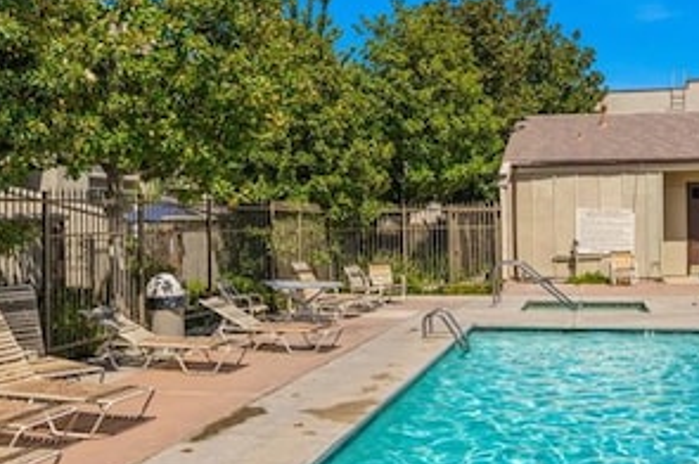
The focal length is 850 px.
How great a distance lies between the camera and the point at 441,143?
2342 cm

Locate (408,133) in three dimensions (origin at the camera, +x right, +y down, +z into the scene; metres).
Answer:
(1.67, -2.70, 23.38)

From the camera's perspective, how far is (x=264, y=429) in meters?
8.40

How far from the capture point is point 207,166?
13544 millimetres

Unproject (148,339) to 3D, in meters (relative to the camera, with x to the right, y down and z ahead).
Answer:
(-2.63, 1.43, 11.71)

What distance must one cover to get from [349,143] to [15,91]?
545 inches

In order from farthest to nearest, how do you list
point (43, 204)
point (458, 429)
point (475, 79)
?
point (475, 79) → point (43, 204) → point (458, 429)

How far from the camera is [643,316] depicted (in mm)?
16788

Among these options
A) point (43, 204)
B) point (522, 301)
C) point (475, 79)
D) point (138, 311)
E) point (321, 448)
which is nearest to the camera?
point (321, 448)

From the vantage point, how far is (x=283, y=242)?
21.4 m

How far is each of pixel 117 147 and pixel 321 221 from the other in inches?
437

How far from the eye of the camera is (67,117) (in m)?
10.0

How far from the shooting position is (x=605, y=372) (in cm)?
1253

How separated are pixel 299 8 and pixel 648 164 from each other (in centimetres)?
1353

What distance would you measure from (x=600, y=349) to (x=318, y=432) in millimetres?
7812

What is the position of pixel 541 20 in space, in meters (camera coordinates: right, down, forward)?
(10.83, -11.93, 47.04)

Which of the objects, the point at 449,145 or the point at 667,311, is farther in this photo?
the point at 449,145

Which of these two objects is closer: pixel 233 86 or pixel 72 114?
pixel 72 114

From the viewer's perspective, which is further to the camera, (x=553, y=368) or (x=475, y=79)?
(x=475, y=79)

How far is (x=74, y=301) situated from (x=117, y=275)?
3.54 ft

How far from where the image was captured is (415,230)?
24.1 m

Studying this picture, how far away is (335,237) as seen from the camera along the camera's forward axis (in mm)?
23710

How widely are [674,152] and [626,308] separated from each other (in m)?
8.31
